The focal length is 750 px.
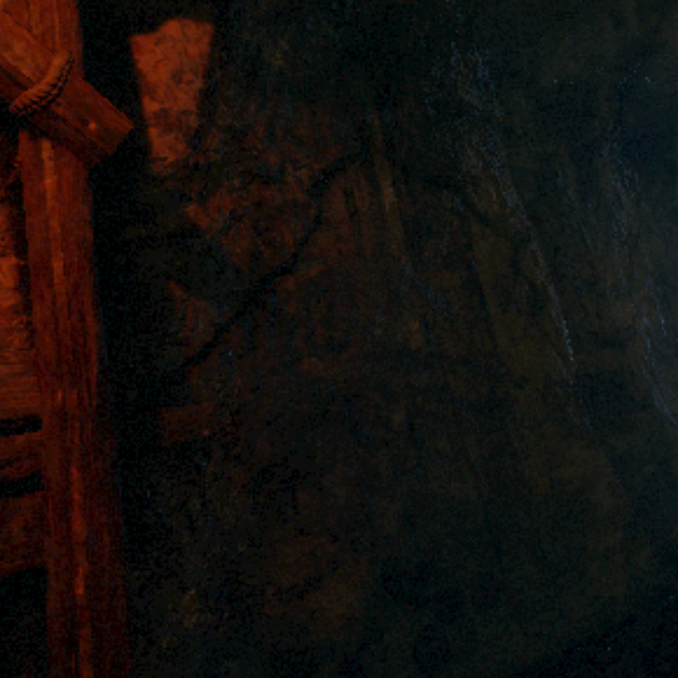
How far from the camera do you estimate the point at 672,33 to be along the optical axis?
21.4ft

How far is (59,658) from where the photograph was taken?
2.75m

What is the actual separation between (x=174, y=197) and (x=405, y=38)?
235 centimetres

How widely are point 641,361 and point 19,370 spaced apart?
5336 millimetres

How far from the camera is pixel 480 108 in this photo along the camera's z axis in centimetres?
600

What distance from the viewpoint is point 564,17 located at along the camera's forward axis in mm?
5991

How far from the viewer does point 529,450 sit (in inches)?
202

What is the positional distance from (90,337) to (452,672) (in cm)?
286

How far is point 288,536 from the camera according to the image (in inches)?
169

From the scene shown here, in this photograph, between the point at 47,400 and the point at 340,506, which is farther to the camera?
the point at 340,506

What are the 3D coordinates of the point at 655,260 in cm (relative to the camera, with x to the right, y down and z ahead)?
(365, -86, 812)

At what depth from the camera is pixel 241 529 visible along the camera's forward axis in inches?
164

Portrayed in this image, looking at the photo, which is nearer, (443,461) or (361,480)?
(361,480)

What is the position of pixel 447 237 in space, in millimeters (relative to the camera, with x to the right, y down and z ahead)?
(781, -720, 5269)

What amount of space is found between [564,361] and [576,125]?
284cm

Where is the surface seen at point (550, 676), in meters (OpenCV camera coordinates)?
(1.20, 1.84, 4.37)

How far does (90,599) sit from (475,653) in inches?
103

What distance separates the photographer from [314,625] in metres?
4.26

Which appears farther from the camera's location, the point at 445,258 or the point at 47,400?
the point at 445,258

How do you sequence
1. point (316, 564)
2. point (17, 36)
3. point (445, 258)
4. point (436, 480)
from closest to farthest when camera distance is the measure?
point (17, 36) → point (316, 564) → point (436, 480) → point (445, 258)

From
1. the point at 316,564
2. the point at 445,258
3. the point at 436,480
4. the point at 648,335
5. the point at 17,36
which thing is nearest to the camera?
the point at 17,36

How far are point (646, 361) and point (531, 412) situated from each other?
2.25m

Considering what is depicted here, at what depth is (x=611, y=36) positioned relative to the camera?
246 inches
